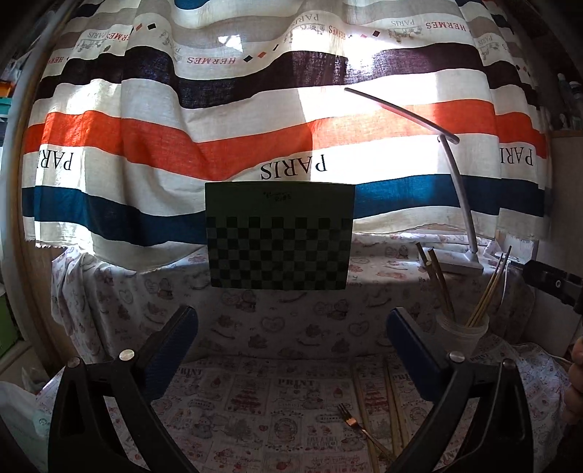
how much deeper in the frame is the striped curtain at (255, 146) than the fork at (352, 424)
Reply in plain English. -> Roughly 10.4 cm.
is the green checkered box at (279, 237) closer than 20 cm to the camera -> no
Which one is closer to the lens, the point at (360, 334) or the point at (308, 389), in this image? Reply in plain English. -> Looks like the point at (308, 389).
